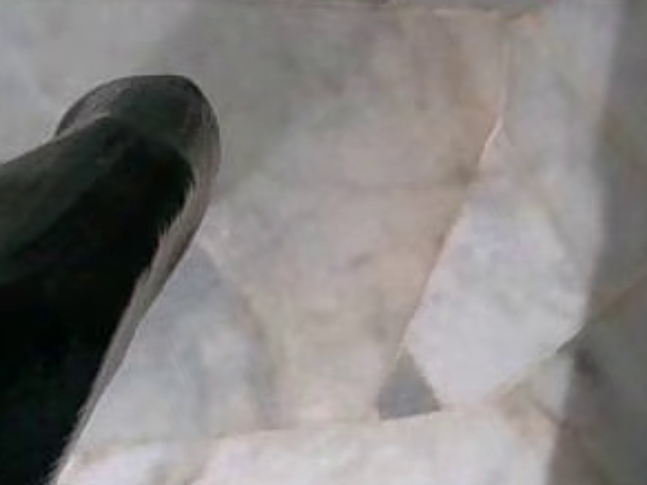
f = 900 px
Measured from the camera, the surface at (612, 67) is 72.1 centimetres away.
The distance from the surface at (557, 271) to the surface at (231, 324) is 26.7 centimetres.
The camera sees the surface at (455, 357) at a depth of 70.0 centimetres.
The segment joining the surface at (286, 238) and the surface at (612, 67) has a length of 30.1 centimetres.
